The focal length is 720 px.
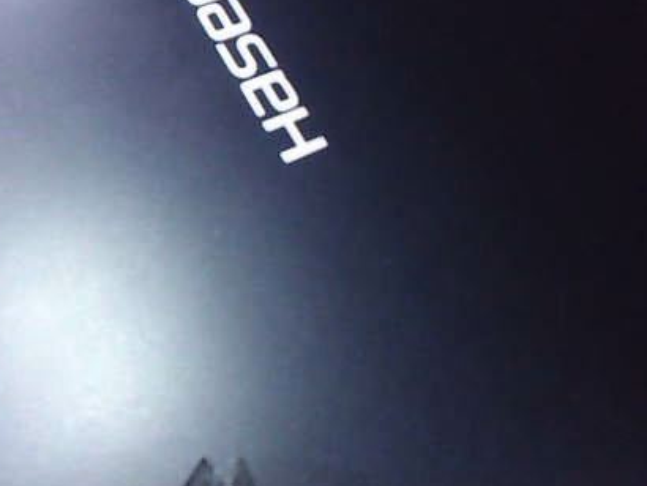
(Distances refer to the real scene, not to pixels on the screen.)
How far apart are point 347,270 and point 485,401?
2.03 inches

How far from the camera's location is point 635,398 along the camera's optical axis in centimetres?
21.0

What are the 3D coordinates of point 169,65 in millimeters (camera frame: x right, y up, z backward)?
(-49, 56, -222)

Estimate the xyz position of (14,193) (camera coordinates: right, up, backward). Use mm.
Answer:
(-90, 14, -205)

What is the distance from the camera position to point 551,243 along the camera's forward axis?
0.22 metres

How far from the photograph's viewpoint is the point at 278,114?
0.22 m

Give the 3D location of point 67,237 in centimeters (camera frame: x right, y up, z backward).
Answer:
(-7.4, 0.2, -20.3)

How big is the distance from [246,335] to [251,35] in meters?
0.10

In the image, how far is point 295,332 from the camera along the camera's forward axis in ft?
0.66

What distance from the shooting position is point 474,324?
21.0 cm

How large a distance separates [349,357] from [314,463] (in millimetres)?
29

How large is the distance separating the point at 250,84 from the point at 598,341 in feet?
0.42

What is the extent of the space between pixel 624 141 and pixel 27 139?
18.6 cm

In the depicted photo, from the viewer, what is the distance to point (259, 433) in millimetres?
192

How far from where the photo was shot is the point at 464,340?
0.21 m

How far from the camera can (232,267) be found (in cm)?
20.5

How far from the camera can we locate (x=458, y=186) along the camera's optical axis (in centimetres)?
22.1

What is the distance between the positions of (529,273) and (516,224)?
1.5 centimetres
